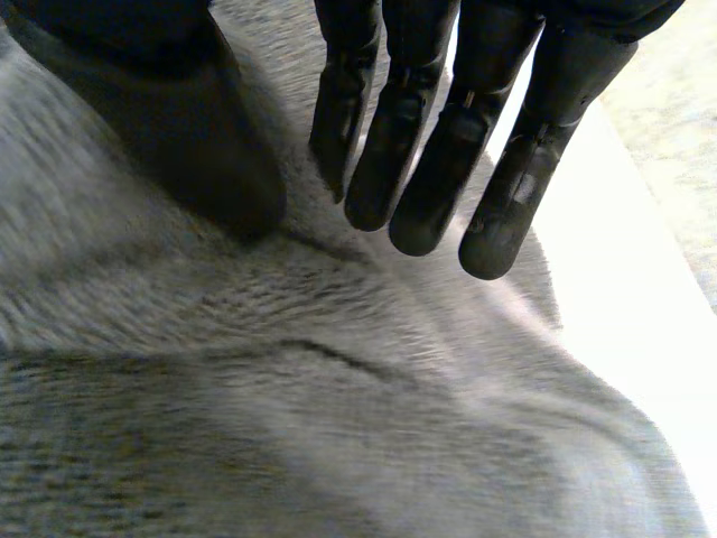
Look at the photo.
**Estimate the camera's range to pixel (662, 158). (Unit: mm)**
542 millimetres.

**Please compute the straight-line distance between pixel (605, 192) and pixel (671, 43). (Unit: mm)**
283 millimetres.

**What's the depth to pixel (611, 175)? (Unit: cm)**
48.7 centimetres.

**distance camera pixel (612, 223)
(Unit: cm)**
41.8 centimetres.

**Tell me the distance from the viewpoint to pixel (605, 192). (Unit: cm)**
44.8 centimetres.

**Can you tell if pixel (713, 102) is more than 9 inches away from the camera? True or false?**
True.

